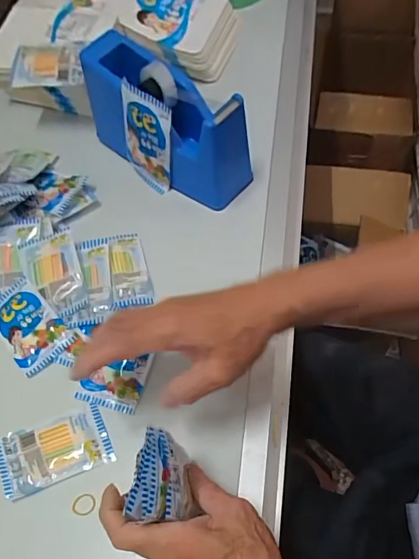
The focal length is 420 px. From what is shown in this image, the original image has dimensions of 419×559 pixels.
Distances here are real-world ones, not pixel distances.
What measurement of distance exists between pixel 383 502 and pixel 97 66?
0.566 m

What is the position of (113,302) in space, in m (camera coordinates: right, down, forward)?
(-0.099, 0.039, 0.468)

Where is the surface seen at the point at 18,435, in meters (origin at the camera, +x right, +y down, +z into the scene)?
(-0.182, 0.156, 0.389)

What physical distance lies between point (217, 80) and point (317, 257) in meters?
0.514

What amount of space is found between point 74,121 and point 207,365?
478 millimetres

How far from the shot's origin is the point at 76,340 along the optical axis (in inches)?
17.71

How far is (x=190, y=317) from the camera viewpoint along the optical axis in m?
0.316

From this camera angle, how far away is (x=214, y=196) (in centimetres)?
57.0

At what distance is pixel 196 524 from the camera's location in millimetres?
264

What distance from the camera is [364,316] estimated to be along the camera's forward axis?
0.337 m

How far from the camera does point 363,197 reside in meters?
1.147

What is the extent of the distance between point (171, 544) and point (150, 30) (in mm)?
645

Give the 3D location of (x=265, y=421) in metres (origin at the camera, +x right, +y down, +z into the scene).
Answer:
(0.060, 0.155, 0.418)

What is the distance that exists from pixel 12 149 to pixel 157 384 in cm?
38.7

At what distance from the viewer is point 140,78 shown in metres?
0.568

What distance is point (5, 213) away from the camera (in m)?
0.544

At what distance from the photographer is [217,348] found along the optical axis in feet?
1.013
